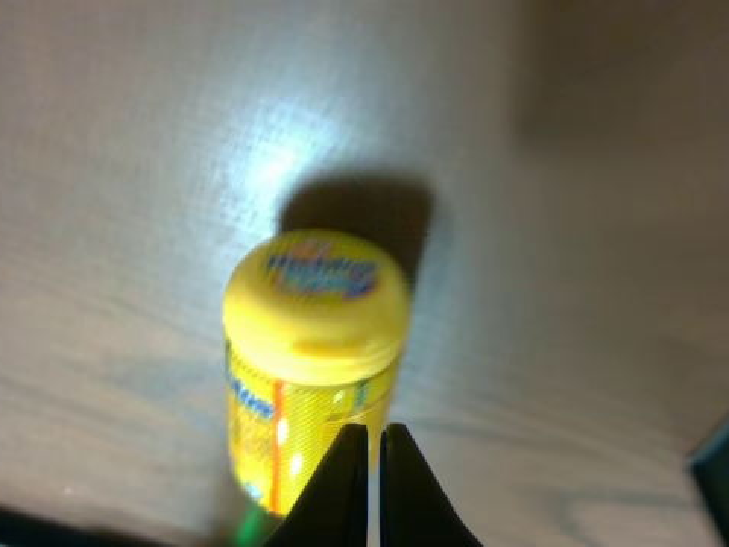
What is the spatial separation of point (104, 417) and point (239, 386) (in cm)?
15.9

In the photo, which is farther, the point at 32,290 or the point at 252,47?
the point at 32,290

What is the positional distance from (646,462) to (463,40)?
0.615 ft

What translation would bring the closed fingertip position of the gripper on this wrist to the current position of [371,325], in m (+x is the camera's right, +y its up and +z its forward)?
(0.002, 0.020, 0.032)

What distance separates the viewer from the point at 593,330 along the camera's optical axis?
0.176 meters

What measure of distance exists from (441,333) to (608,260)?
0.209 feet

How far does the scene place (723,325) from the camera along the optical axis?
0.166 m

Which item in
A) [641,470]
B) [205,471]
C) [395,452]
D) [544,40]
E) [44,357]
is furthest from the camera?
[205,471]

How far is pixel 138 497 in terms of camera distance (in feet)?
0.965

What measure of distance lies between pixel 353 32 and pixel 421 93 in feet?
0.082

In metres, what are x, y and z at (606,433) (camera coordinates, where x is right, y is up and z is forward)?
(0.101, -0.067, 0.203)

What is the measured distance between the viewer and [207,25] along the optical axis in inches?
5.54

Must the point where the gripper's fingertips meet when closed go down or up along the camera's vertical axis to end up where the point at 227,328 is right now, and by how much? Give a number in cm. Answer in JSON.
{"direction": "up", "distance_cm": 1.9}

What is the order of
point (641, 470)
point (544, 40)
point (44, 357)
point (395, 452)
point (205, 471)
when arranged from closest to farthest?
point (395, 452)
point (544, 40)
point (641, 470)
point (44, 357)
point (205, 471)

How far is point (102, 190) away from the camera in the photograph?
0.582 feet

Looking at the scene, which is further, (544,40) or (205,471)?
(205,471)

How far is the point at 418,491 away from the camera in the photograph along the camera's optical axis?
0.218 feet

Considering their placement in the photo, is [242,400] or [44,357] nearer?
[242,400]

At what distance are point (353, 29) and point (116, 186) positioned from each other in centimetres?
10.1

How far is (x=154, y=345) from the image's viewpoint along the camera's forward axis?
0.713 ft

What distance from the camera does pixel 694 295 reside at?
0.531 feet

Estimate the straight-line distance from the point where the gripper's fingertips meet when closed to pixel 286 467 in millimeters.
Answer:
54

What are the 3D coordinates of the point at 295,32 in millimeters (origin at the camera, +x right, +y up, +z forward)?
(-19, 67, 138)

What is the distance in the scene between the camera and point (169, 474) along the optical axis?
0.274m

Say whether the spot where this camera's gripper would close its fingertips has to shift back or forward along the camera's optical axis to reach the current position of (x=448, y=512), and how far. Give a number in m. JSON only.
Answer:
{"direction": "back", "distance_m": 0.034}

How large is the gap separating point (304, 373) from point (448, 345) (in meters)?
0.083

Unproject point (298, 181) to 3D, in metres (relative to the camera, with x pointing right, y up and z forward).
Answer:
(-0.022, 0.030, 0.163)
